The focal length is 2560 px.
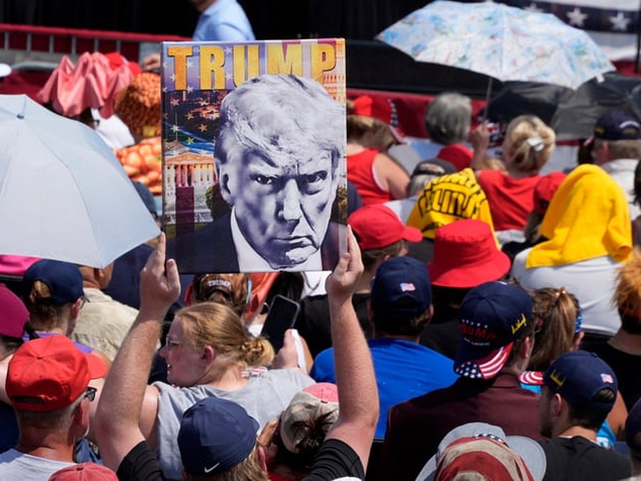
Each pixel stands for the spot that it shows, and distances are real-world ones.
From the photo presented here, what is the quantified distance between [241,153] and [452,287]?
438 centimetres

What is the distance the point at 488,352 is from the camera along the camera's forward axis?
26.8ft

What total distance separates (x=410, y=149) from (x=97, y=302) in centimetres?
727

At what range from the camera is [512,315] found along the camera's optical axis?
27.0 ft

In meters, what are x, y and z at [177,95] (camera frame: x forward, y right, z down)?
(6.92, -0.39, -0.39)

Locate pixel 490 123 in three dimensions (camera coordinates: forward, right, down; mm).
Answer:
(18585, 1232, -848)

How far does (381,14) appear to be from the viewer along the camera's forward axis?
23903 mm

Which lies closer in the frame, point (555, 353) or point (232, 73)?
point (232, 73)

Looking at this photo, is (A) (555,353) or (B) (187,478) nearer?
(B) (187,478)

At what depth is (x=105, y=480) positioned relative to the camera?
558 centimetres

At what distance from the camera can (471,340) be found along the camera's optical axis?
26.8 ft

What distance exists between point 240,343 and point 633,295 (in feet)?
7.83

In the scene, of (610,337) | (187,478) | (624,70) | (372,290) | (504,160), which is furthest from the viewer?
(624,70)

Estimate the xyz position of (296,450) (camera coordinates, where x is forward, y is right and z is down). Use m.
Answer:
(6.91, -0.06, 0.57)

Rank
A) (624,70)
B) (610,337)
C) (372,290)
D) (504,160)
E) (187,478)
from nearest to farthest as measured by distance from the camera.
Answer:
(187,478) → (372,290) → (610,337) → (504,160) → (624,70)

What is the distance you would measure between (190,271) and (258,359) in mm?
1319

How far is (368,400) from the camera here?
6741 mm

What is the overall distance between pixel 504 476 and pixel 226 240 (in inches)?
77.7

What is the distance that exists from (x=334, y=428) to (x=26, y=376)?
815 millimetres

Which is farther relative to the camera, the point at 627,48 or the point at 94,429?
the point at 627,48

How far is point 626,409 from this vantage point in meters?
9.48

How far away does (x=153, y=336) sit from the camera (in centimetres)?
665

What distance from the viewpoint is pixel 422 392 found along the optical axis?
348 inches
